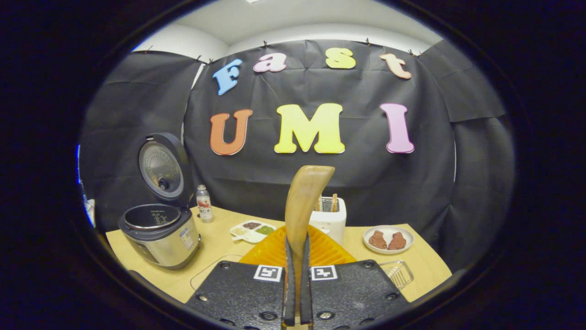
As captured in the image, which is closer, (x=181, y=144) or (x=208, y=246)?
(x=181, y=144)

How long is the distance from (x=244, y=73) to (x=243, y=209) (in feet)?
3.346

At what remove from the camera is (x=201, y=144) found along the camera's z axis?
2.735ft

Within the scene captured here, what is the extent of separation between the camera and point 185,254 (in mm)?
229

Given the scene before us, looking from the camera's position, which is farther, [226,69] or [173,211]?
[226,69]

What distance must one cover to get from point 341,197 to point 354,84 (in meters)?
0.727

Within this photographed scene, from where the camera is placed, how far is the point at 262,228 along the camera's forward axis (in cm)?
54.4

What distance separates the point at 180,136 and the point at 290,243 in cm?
111.5

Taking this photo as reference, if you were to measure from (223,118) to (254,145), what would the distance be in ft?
1.060

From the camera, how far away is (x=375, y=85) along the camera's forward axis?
63.9cm

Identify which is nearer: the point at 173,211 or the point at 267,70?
the point at 173,211

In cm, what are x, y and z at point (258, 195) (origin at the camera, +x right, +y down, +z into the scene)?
(-19.1, 17.3, 77.7)

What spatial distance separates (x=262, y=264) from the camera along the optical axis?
72 mm

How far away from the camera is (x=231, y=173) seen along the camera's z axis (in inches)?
31.70

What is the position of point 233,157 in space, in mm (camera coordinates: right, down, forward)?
(-348, -66, 804)

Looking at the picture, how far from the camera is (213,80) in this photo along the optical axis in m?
0.836

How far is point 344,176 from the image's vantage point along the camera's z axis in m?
0.687

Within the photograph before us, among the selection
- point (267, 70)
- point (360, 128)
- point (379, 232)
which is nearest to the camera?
point (379, 232)

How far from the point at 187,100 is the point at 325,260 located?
1321 mm

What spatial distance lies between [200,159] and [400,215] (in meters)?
1.275

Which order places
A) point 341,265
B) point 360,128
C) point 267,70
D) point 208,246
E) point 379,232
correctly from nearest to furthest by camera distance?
point 341,265 → point 208,246 → point 379,232 → point 360,128 → point 267,70

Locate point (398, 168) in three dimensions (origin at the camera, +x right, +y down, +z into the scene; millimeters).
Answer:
(545, 6, 622)

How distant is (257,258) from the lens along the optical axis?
8.0 cm
